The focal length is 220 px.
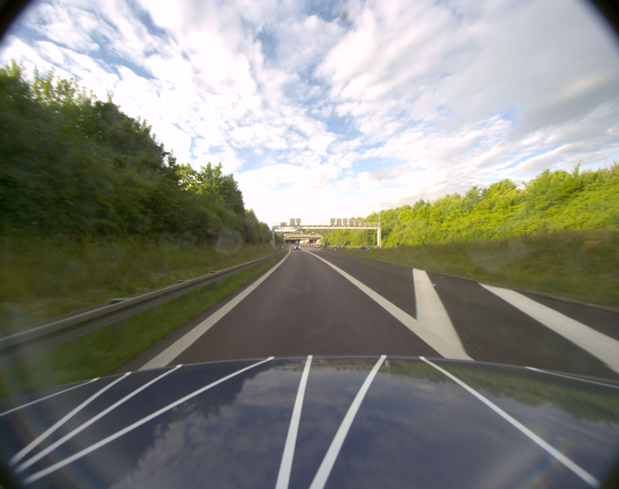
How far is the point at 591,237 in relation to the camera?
8.22m

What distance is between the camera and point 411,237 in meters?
53.5

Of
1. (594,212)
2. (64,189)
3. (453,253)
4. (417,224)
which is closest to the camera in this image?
(64,189)

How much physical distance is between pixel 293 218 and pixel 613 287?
58104mm

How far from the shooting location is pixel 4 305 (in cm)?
449

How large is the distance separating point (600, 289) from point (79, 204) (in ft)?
55.2

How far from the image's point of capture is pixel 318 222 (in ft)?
201

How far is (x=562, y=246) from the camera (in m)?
8.55

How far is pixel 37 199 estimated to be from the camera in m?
6.50

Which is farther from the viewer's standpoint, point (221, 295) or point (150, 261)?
point (150, 261)

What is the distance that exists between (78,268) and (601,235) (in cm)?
1756

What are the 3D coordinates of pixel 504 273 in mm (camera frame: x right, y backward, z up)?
(7432, -8361, -1035)

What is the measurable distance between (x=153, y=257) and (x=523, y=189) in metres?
60.9

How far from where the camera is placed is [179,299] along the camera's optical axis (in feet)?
16.7

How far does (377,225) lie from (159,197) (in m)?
57.7

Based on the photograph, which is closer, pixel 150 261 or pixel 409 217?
pixel 150 261

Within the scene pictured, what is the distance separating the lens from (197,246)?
16.4 meters

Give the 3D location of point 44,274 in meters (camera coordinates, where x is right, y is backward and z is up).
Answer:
(-6.87, -5.60, -0.70)

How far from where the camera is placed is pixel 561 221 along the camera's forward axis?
103 feet

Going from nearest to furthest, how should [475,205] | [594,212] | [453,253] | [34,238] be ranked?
[34,238] → [453,253] → [594,212] → [475,205]

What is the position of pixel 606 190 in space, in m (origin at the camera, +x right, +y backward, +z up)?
(42.49, -31.19, 8.14)

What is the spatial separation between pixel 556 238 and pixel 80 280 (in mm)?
17340

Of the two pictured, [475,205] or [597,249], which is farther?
[475,205]
